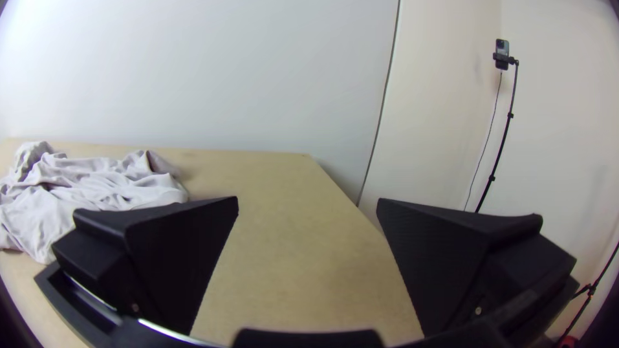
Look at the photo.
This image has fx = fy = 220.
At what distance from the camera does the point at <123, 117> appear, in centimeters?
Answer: 42.0
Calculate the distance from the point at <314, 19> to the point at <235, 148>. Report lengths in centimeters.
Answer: 41.9
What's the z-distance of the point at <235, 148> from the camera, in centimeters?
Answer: 57.7
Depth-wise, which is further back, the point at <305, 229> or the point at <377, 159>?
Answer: point at <377, 159>
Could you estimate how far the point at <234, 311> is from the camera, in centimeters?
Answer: 17.5
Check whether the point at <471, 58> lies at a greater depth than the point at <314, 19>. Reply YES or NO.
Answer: YES
